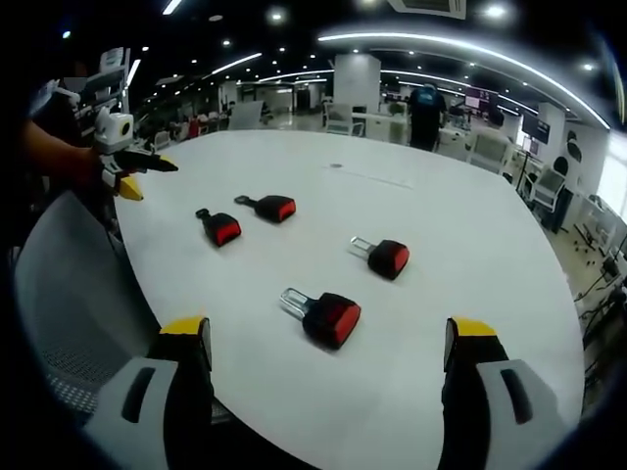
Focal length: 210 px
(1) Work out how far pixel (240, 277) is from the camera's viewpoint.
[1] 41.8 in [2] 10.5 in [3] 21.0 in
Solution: [2]
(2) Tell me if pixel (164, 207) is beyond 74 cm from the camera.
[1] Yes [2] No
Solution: [2]
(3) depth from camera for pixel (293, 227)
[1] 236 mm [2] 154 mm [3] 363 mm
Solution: [3]
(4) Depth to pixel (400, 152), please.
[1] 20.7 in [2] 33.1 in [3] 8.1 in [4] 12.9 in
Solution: [2]
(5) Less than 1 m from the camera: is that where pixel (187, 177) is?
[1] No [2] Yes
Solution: [2]
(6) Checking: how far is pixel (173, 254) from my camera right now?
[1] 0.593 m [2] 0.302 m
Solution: [2]
